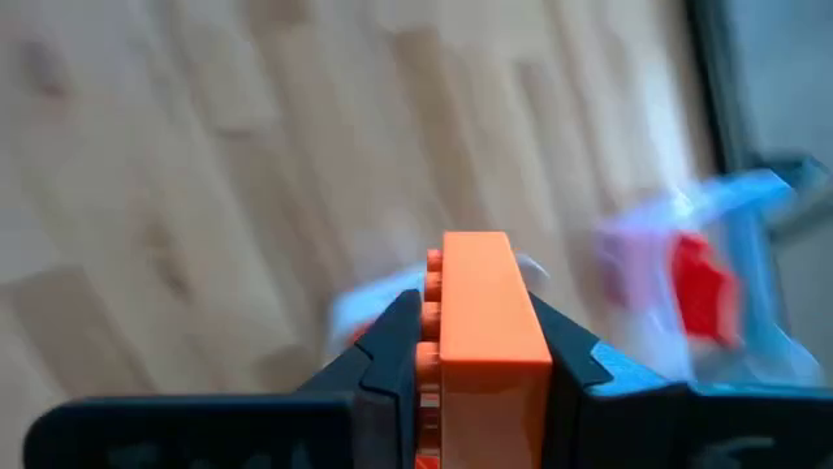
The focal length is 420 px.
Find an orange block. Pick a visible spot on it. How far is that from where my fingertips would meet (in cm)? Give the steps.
Where the fingertips would meet: at (467, 308), depth: about 10.9 cm
Orange block: at (496, 362), depth: about 7.0 cm
Forward = object depth - fingertip depth = 7.0 - 10.9 = -3.9 cm
Right of the fingertips: about 0.1 cm
Down from the fingertips: about 0.2 cm
Distance = sqrt(forward^2 + right^2 + down^2) = sqrt((-3.9)^2 + 0.1^2 + 0.2^2) = 3.9 cm
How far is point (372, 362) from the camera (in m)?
0.07
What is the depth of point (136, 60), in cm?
24.4
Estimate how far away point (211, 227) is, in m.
0.27
